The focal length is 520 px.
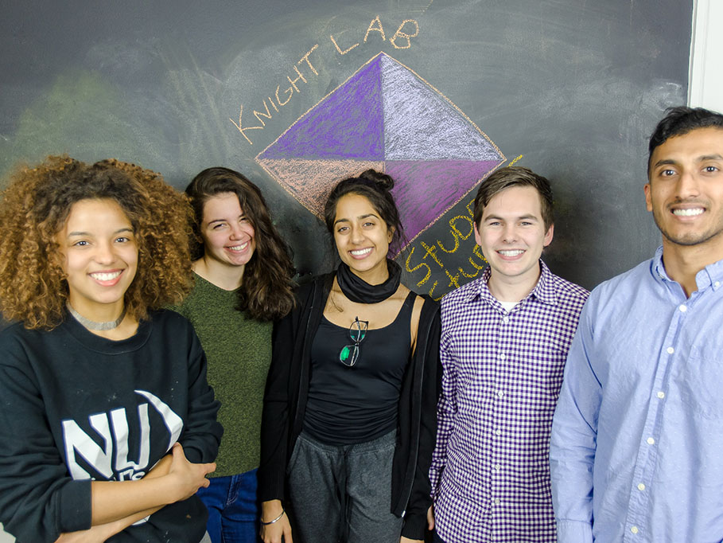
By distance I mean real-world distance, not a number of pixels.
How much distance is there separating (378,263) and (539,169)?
71 cm

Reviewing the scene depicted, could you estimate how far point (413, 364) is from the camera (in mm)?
1589

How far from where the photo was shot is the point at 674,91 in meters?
1.79

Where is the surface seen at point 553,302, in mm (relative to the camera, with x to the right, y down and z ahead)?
(546, 90, 1477)

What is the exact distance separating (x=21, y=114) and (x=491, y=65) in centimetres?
176

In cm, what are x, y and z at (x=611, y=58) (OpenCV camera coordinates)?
(87, -74, 181)

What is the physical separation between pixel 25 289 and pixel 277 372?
76cm

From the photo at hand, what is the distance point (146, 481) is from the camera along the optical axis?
44.4 inches

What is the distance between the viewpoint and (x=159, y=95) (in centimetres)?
195

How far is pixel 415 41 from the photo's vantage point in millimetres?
1848

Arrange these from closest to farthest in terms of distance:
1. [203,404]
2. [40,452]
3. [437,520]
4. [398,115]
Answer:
[40,452] < [203,404] < [437,520] < [398,115]

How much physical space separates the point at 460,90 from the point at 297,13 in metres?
0.64

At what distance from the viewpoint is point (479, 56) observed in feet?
6.05

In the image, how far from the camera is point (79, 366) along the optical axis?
3.66 ft

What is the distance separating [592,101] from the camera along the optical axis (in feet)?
6.00

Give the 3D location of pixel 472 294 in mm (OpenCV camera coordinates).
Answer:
(342, 69, 1592)

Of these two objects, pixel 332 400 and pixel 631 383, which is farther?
pixel 332 400

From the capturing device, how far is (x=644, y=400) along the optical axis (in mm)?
1085

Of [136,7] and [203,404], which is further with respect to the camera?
[136,7]

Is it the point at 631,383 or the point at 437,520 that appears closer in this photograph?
the point at 631,383

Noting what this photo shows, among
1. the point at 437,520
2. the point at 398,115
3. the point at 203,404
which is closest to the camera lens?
the point at 203,404

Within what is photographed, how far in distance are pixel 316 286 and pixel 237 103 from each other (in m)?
0.76

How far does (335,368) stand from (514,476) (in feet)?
1.95
